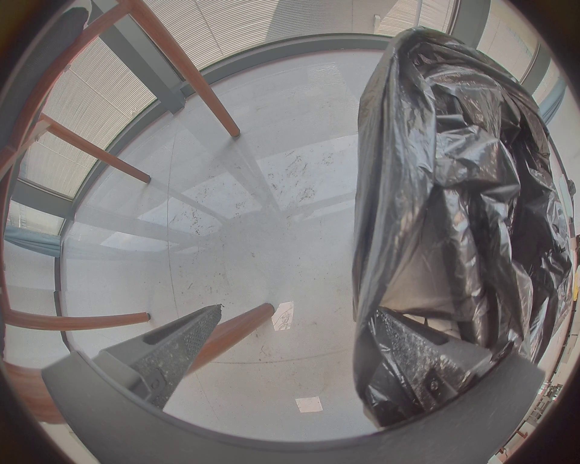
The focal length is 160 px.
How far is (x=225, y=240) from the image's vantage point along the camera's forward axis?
1.117ft

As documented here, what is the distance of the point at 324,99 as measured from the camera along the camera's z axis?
1.235 ft

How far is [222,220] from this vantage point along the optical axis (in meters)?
0.35

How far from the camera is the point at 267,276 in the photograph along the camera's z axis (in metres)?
0.31

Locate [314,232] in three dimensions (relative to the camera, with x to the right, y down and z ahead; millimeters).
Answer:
(49, 0, 313)

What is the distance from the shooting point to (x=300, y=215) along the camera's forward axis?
324 millimetres

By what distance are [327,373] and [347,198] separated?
367mm

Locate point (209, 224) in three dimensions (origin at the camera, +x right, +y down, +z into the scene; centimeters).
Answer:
(-19.5, -1.9, 35.5)

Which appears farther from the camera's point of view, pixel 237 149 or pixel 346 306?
pixel 237 149

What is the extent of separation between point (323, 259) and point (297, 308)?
0.359 feet

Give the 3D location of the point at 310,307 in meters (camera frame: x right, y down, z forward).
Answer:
(0.039, 0.144, 0.287)

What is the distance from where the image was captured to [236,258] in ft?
1.08

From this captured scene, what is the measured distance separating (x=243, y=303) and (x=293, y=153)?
36.2cm

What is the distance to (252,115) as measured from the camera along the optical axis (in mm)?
405

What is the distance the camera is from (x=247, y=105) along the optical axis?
42.1 cm

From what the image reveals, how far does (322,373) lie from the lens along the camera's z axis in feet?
0.82

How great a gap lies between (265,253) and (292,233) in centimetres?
7.1

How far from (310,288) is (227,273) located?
17.9 centimetres

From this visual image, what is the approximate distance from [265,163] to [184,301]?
0.40 metres
